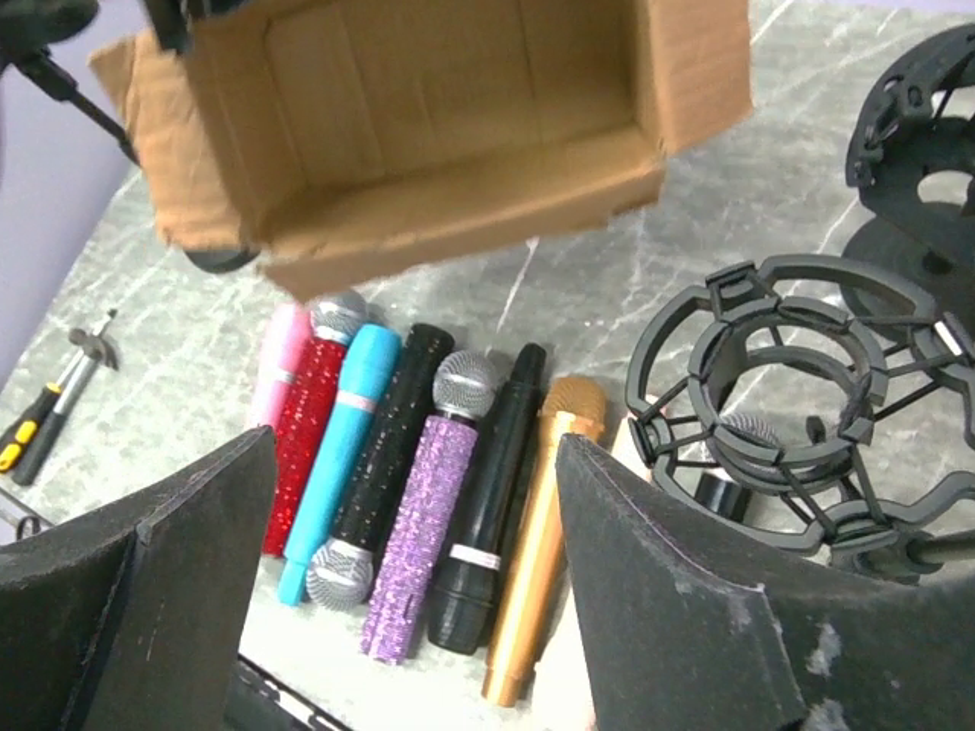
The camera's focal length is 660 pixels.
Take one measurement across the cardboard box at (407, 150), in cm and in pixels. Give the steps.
Physical size ≈ 30.5 cm
Endpoints: (136, 150), (687, 150)
Apparent size = 687 - 136 = 551 px
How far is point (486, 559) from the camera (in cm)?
47.1
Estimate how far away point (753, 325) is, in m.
0.207
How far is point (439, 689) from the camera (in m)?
0.487
